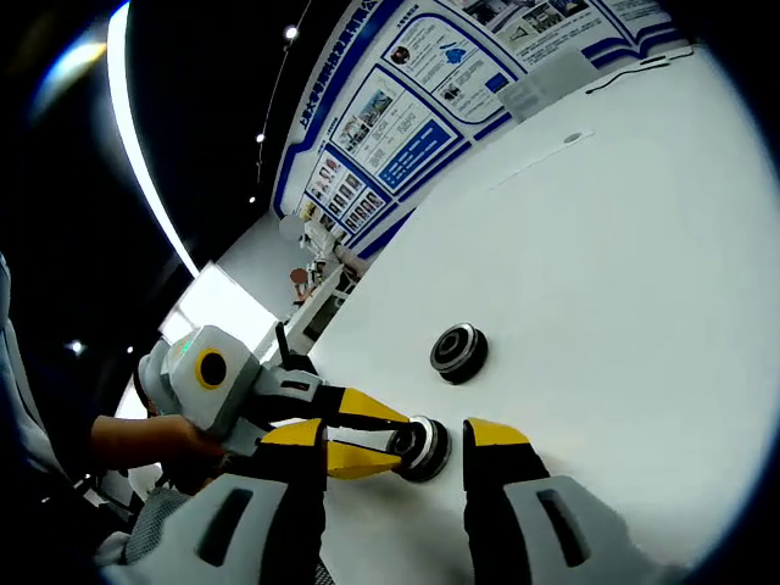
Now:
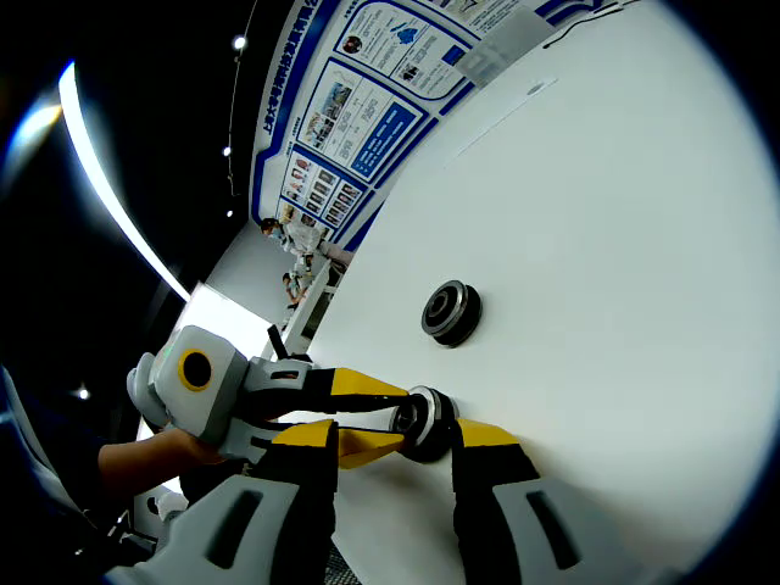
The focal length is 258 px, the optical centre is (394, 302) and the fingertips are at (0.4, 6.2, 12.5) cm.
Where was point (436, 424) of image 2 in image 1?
[431, 452]
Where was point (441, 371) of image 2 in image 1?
[444, 404]
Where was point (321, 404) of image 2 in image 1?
[327, 418]
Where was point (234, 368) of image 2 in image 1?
[247, 371]
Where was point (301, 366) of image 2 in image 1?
[312, 380]
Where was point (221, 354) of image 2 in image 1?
[237, 357]
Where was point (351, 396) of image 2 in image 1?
[357, 416]
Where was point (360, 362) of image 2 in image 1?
[366, 384]
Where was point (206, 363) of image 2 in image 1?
[222, 364]
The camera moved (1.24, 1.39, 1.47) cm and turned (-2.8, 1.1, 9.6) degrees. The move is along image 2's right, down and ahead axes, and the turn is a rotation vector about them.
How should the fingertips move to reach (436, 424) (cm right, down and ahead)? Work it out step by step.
Match in image 1: (431, 452)
Lens distortion: too large to triangulate
Depth ≈ 11.6 cm
Right of the camera ≈ 2.1 cm
Down from the camera ≈ 6.1 cm
Offset = (right, down, depth) - fingertips = (2.1, 6.1, 11.6) - (0.4, 6.2, 12.5) = (1.7, -0.1, -0.9) cm
Between the fingers? yes
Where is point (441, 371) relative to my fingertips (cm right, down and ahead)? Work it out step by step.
Match in image 1: (444, 404)
Lens distortion: too large to triangulate
Depth ≈ 16.2 cm
Right of the camera ≈ 3.1 cm
Down from the camera ≈ 4.5 cm
Offset = (right, down, depth) - fingertips = (3.1, 4.5, 16.2) - (0.4, 6.2, 12.5) = (2.7, -1.7, 3.7) cm
Between the fingers? no
